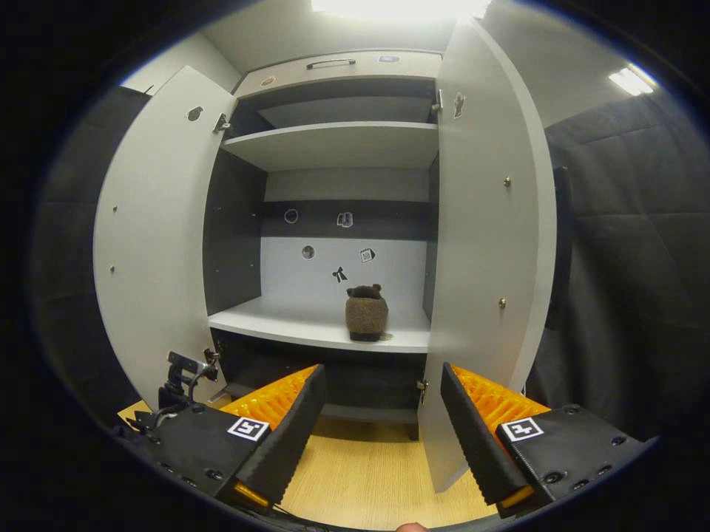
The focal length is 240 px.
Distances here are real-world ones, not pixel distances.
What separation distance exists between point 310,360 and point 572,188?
1260 mm

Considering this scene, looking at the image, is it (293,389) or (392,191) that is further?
(392,191)

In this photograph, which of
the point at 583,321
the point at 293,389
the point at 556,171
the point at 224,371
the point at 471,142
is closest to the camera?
the point at 293,389

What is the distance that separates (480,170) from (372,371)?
0.576 meters

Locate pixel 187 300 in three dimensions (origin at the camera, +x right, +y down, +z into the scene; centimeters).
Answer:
(-33.5, 7.2, 37.9)

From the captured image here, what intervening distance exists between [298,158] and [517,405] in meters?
0.669

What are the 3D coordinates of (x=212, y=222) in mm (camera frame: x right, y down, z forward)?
(-328, -111, 463)

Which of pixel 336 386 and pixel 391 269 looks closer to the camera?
pixel 336 386

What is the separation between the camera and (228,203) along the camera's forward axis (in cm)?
51.2

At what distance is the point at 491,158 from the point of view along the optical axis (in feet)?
0.537

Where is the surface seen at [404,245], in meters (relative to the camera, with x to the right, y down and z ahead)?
(0.138, -0.065, 0.646)

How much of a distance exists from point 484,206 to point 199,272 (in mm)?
509

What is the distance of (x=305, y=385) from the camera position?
116 millimetres

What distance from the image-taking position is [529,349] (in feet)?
0.358

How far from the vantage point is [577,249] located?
0.647 meters

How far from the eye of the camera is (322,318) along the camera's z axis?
53.7 centimetres

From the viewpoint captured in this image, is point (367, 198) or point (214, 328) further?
point (367, 198)

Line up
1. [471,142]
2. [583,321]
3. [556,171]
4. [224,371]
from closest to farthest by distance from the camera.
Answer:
1. [471,142]
2. [224,371]
3. [583,321]
4. [556,171]

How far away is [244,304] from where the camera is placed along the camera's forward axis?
0.604 metres

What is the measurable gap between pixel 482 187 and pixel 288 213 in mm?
596

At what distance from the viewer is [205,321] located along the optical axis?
430 mm

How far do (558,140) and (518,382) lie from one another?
4.232 feet

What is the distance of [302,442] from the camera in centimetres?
8.2
